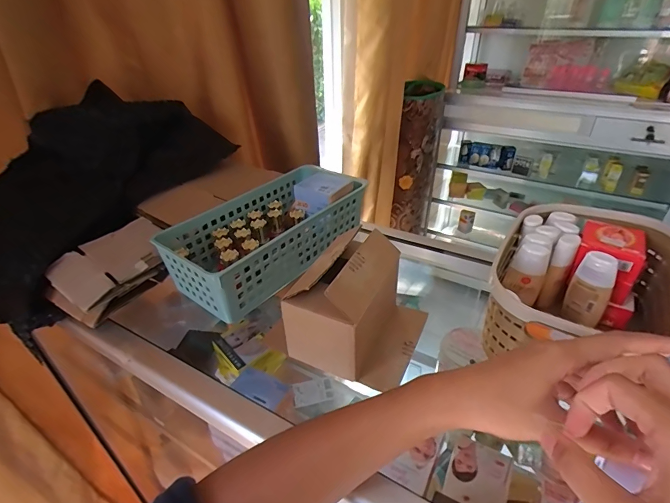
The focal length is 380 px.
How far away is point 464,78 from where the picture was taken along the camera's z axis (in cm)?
161.8

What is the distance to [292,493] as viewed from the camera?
27.6 centimetres

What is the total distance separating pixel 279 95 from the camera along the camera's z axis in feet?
2.464

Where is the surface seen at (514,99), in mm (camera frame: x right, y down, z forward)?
(728, -616, 1520)

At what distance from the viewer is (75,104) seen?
0.617m

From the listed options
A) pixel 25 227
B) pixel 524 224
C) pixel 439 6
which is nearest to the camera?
pixel 524 224

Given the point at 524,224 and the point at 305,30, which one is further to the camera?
the point at 305,30

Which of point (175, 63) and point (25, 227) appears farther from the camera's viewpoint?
point (175, 63)

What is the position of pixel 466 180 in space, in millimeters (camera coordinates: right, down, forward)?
(628, -340, 1799)

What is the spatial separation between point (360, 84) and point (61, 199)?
0.810 m

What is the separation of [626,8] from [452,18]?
570 millimetres

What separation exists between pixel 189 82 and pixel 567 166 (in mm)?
1468

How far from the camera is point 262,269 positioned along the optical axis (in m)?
0.457

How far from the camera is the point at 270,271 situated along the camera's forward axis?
47.1cm

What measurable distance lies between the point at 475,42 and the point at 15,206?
5.922 ft

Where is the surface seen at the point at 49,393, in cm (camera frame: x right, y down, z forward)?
(-58.1, 28.9, 76.6)

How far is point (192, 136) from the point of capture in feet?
2.102

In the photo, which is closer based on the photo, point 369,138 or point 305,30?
point 305,30

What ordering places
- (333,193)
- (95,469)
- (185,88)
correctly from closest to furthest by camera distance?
(333,193) → (185,88) → (95,469)

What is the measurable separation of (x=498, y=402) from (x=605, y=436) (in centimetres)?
6.1

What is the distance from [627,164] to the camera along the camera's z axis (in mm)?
1405

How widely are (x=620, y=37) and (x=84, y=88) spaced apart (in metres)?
1.800

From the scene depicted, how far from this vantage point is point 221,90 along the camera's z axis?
0.719m
